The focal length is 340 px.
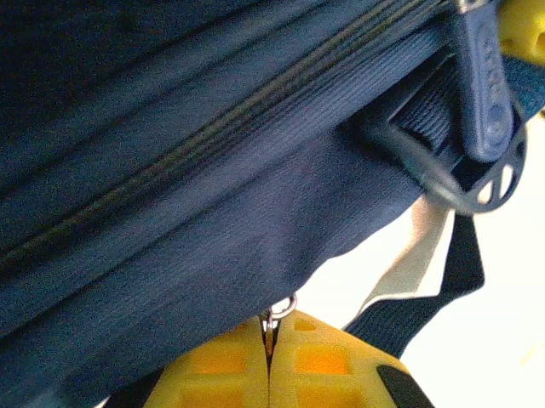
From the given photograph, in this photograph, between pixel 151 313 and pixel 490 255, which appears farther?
pixel 490 255

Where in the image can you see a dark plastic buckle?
[481,162]

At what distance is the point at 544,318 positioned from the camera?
192mm

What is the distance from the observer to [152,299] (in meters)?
0.061

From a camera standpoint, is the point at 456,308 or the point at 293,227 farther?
the point at 456,308

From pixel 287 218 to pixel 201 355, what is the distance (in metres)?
0.034

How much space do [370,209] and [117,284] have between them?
0.057m

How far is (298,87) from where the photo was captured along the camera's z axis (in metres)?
0.062

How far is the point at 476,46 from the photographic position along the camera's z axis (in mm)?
70

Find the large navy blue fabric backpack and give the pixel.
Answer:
[214,204]

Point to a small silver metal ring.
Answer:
(281,308)

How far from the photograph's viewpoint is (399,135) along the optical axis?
0.077m

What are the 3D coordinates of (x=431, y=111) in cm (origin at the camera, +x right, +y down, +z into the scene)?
(3.8, -2.2, 7.7)

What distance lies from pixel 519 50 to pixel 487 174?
0.175 feet

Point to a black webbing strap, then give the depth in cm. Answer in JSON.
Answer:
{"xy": [443, 297], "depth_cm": 16.2}

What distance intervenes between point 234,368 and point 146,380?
0.017 metres

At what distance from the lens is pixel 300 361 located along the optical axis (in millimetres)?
68

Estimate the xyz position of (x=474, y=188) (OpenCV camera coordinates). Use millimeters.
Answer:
(51, -5, 81)

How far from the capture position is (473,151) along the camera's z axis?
7.7 centimetres

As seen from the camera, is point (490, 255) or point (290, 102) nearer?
point (290, 102)

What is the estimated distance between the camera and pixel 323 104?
0.063 metres
